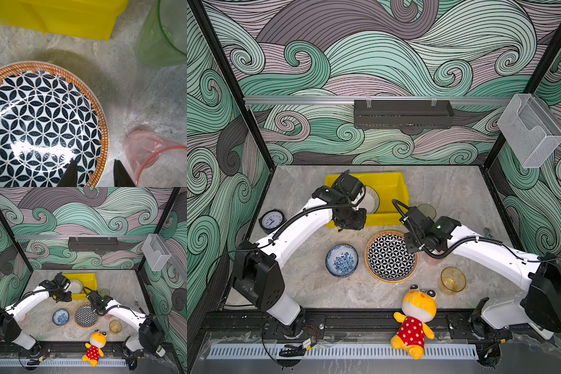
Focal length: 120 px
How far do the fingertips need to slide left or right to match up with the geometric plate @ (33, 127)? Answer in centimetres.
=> Should be 9.8cm to the left.
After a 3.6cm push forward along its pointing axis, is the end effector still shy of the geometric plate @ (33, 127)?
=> Yes.
